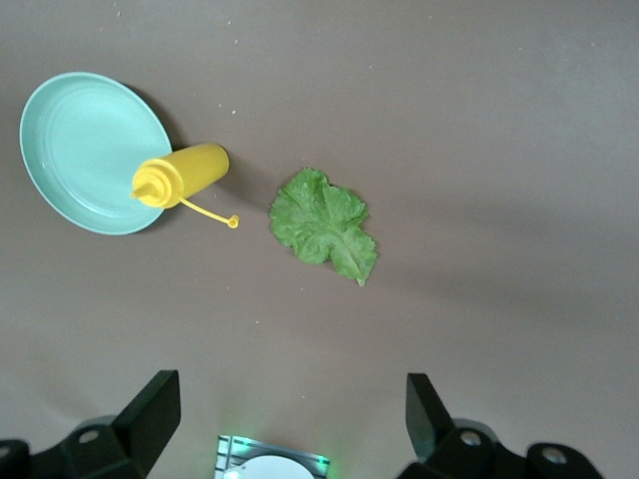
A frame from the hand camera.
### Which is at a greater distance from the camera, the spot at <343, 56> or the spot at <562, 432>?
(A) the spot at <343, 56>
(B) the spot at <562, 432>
(B) the spot at <562, 432>

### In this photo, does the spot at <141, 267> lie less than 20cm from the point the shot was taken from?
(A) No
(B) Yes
(A) No

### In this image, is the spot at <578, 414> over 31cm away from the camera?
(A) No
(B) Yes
(B) Yes

